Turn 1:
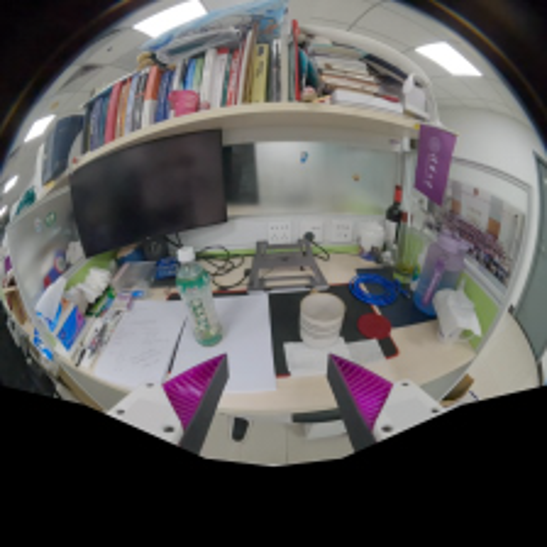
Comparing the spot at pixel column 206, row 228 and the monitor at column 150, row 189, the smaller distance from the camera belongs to the monitor at column 150, row 189.
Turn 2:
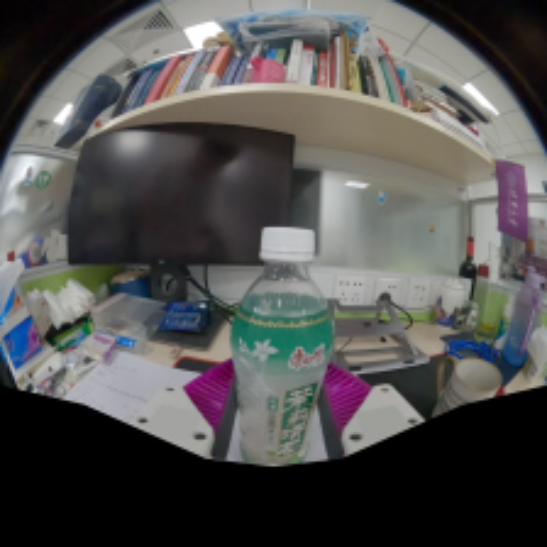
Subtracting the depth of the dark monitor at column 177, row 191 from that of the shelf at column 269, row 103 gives -3.4 inches.
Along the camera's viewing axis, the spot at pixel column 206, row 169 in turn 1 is 22.6 inches out.
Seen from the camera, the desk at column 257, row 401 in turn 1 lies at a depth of 12.6 inches.
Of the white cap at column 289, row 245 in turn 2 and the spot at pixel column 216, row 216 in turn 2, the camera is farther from the spot at pixel column 216, row 216 in turn 2.
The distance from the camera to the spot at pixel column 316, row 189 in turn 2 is 20.6 inches.
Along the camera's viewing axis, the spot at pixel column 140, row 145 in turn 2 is 13.1 inches out.
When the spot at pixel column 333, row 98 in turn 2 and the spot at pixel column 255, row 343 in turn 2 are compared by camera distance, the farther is the spot at pixel column 333, row 98 in turn 2.
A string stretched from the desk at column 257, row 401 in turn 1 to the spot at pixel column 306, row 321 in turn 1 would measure 6.8 inches.
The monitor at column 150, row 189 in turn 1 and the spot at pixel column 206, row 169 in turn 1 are 7.3 inches apart.
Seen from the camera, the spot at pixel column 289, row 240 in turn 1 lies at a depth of 30.0 inches.
